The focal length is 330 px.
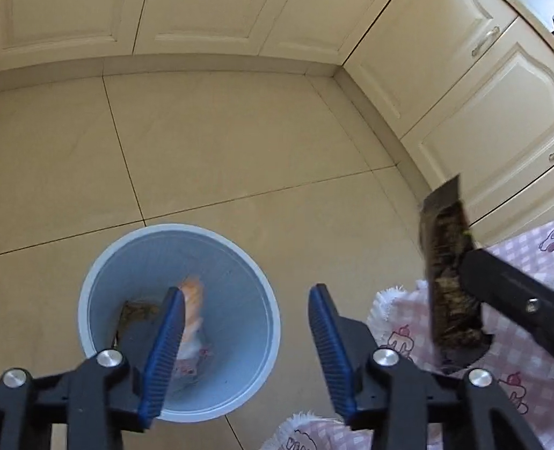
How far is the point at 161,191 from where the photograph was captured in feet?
2.371

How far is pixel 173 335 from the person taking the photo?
9.9 centimetres

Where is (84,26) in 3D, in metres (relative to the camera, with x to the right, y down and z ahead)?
(-0.466, -0.490, 0.604)

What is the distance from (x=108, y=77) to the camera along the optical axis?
80.1 centimetres

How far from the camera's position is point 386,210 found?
3.495 ft

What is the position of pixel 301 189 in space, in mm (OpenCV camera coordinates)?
(71, -100, 928)

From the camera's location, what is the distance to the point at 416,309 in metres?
0.345

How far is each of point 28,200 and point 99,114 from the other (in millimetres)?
304

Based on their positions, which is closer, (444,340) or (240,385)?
(444,340)

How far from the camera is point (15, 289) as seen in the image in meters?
0.473

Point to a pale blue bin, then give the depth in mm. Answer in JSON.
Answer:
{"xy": [228, 327], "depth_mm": 511}

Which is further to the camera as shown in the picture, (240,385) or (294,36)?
(294,36)

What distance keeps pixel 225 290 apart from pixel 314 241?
1.354ft

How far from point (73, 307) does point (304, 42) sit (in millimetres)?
1077

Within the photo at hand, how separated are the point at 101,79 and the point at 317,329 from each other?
0.966 meters

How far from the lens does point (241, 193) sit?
2.707 feet

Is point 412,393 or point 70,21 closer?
point 412,393

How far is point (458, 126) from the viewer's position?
96.1 cm
